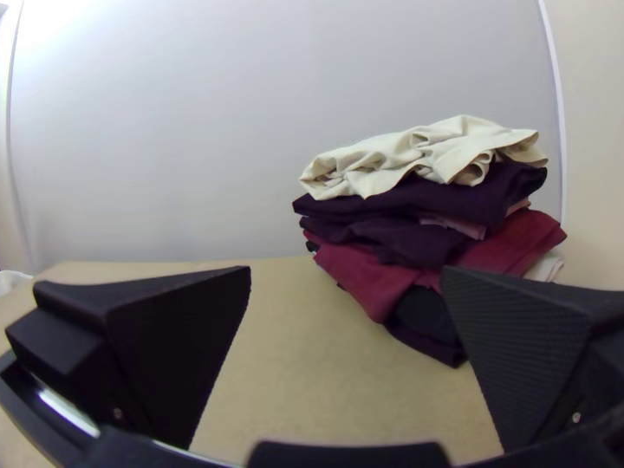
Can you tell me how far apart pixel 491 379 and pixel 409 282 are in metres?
0.218

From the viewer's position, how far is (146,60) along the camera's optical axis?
567 millimetres

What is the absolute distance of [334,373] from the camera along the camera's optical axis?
268mm

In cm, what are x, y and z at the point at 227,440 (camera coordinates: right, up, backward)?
(-7.6, -17.4, -19.8)

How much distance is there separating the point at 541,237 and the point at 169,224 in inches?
29.23

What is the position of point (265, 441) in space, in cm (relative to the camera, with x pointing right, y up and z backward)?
(-4.3, -16.9, -19.7)

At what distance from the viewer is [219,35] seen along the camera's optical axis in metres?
0.533

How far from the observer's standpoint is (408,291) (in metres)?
0.283

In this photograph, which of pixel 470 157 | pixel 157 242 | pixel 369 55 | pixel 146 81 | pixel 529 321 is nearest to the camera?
pixel 529 321

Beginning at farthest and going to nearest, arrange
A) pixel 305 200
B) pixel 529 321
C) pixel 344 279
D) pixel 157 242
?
pixel 157 242 > pixel 305 200 > pixel 344 279 > pixel 529 321

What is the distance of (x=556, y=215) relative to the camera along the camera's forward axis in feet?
1.832

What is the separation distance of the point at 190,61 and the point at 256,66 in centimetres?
17.0

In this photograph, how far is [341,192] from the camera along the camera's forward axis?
14.91 inches

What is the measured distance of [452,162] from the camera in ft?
0.748

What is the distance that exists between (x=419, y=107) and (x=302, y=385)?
53.6cm

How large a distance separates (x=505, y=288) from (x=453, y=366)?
0.217 m

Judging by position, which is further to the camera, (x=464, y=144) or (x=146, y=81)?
(x=146, y=81)

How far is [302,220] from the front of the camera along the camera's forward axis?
459 millimetres

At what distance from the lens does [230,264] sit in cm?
59.6

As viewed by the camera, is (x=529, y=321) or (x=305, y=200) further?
(x=305, y=200)

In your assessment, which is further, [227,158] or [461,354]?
[227,158]

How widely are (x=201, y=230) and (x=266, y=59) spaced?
0.412m

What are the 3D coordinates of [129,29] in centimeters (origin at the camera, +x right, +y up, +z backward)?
(-51.6, 51.0, -54.1)
